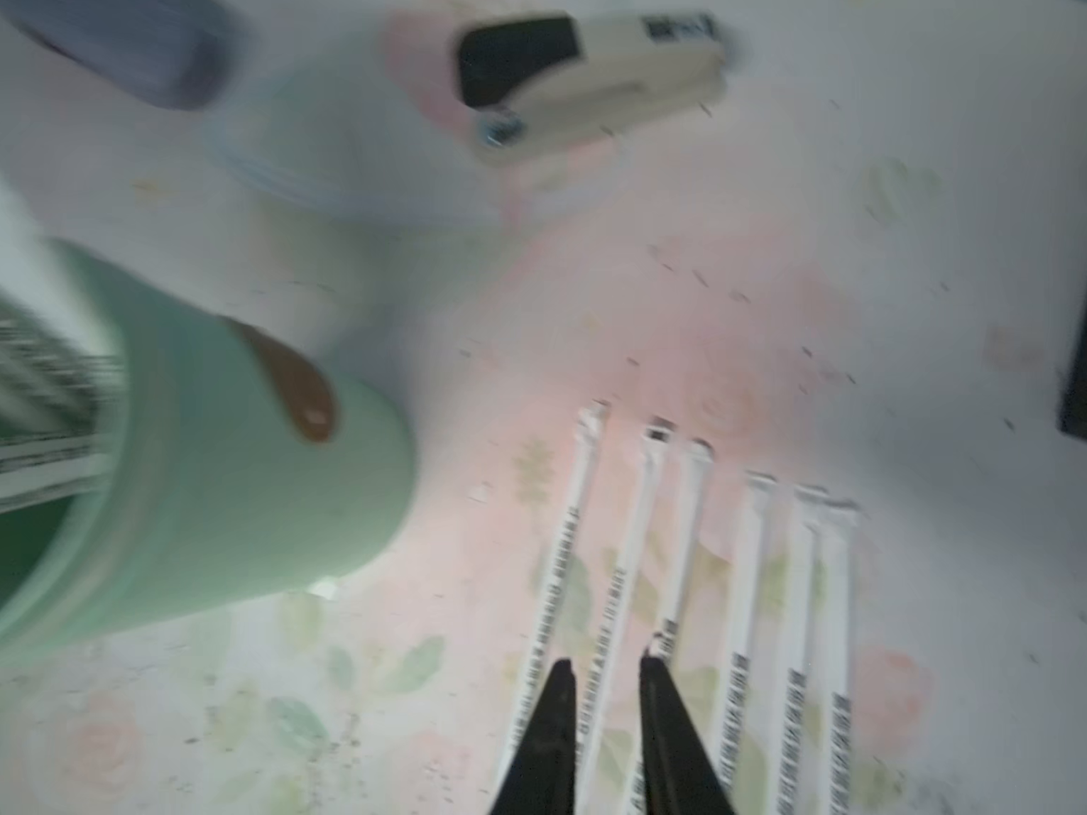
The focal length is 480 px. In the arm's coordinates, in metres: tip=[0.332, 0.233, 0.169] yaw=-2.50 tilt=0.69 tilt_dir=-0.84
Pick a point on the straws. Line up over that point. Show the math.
Straws: at (638, 524)
Spot straight below the gripper: (618, 583)
Offset right in the image ≈ 0.010 m
Offset up in the image ≈ 0.026 m
Image right, in the arm's axes = (cos(yaw), sin(yaw)) = (cos(-2.50), sin(-2.50)) = (-0.801, -0.598)
Image up, in the arm's axes = (-sin(yaw), cos(yaw)) = (0.598, -0.801)
Move = offset right × image right + offset up × image up = 0.010 × (-0.801, -0.598) + 0.026 × (0.598, -0.801) = (0.008, -0.027) m
New position = tip + move = (0.332, 0.233) + (0.008, -0.027) = (0.340, 0.206) m
Length of the move = √(0.008² + (-0.027)²) = 0.028 m
Already lined up (within 0.02 m)? 0.028 ≥ 0.02, so no
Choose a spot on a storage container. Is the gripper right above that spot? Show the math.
Storage container: at (217, 480)
Spot straight below the gripper: (618, 583)
Offset right in the image ≈ -0.114 m
Offset up in the image ≈ 0.038 m
Image right, in the arm's axes = (cos(yaw), sin(yaw)) = (cos(-2.50), sin(-2.50)) = (-0.801, -0.598)
Image up, in the arm's axes = (-sin(yaw), cos(yaw)) = (0.598, -0.801)
Move = offset right × image right + offset up × image up = -0.114 × (-0.801, -0.598) + 0.038 × (0.598, -0.801) = (0.114, 0.038) m
New position = tip + move = (0.332, 0.233) + (0.114, 0.038) = (0.446, 0.271) m
Length of the move = √(0.114² + 0.038²) = 0.120 m
Lined up (within 0.02 m)? 0.120 ≥ 0.02, so no
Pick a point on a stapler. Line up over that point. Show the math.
Stapler: at (593, 74)
Spot straight below the gripper: (618, 583)
Offset right in the image ≈ -0.012 m
Offset up in the image ≈ 0.250 m
Image right, in the arm's axes = (cos(yaw), sin(yaw)) = (cos(-2.50), sin(-2.50)) = (-0.801, -0.598)
Image up, in the arm's axes = (-sin(yaw), cos(yaw)) = (0.598, -0.801)
Move = offset right × image right + offset up × image up = -0.012 × (-0.801, -0.598) + 0.250 × (0.598, -0.801) = (0.159, -0.193) m
New position = tip + move = (0.332, 0.233) + (0.159, -0.193) = (0.491, 0.040) m
Length of the move = √(0.159² + (-0.193)²) = 0.250 m
Already lined up (within 0.02 m)? 0.250 ≥ 0.02, so no
